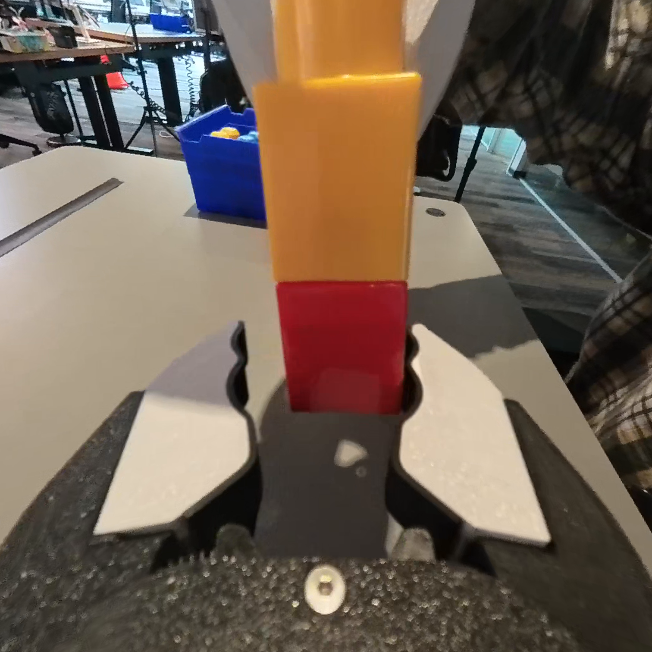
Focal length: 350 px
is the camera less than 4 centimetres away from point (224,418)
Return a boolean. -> false
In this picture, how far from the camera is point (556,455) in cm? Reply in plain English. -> Seen from the camera, point (556,455) lies at a depth of 7.3 centimetres.
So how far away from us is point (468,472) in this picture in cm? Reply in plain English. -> Along the camera's viewing axis, point (468,472) is 6.9 centimetres out.
